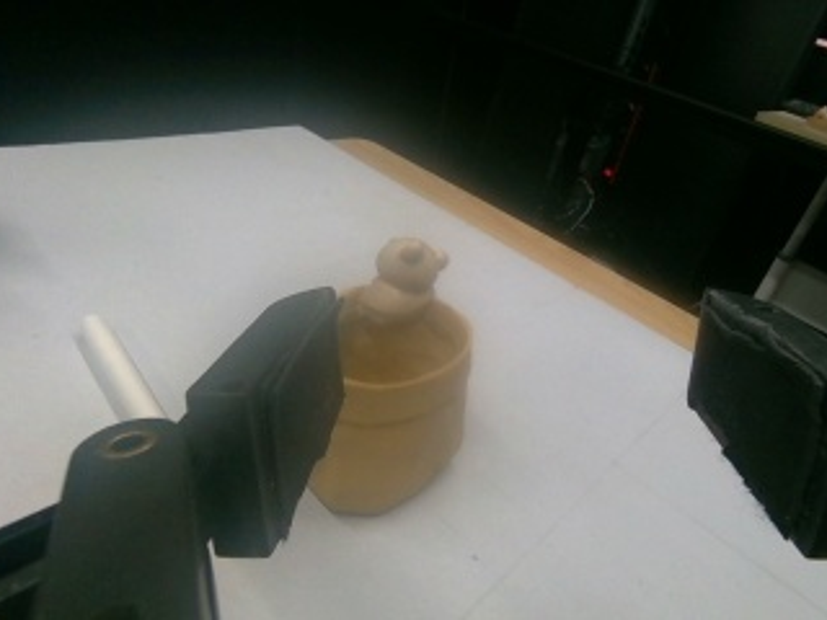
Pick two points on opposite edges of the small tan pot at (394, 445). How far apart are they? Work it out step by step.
Actual span ≈ 8.2 cm
Edge pixels: (377, 511), (410, 323)
Span in pixels = √((410 - 377)² + (511 - 323)²) = 191 px
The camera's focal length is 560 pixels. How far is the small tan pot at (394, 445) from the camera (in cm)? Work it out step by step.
Distance from the camera = focal length × actual span / span in pixels = 560 × 8.2 / 191 = 24.0 cm
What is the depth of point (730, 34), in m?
1.345
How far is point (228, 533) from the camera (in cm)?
7.0
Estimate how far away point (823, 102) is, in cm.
137.7
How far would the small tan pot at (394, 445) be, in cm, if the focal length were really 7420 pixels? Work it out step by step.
Distance from the camera = focal length × actual span / span in pixels = 7420 × 8.2 / 191 = 318.6 cm
